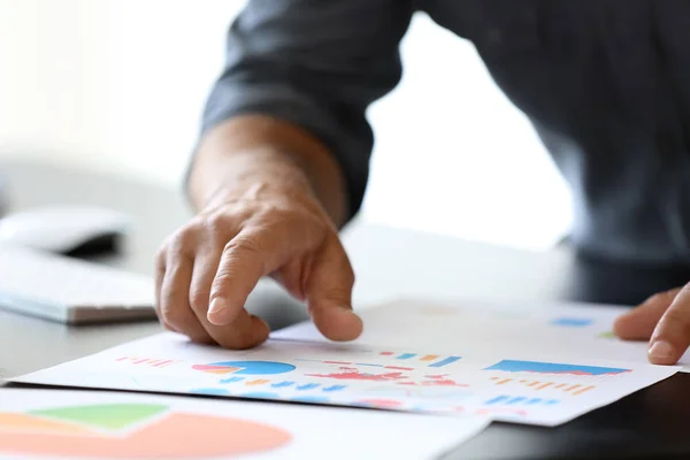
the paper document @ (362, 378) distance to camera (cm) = 81
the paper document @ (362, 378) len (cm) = 33
